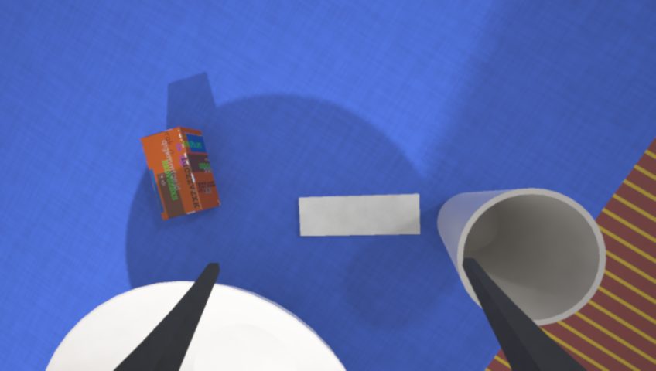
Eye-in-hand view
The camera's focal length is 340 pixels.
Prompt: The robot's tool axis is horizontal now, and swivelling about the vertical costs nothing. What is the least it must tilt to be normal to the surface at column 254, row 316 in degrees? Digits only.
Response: 45

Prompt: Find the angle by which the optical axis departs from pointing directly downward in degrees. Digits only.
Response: 8

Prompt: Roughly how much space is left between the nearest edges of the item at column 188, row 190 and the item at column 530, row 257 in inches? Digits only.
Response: 7

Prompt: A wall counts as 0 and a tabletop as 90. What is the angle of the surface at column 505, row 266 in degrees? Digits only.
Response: 6

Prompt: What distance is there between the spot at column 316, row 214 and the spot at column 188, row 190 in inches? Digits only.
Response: 4

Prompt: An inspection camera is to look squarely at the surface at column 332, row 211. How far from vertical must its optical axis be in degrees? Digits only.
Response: 0

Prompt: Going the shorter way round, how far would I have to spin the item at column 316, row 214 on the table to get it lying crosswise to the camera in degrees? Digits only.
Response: 2

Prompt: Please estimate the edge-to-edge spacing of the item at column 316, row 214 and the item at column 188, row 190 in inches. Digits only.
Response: 3

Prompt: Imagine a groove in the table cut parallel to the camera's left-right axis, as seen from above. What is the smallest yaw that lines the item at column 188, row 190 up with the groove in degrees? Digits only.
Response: 75

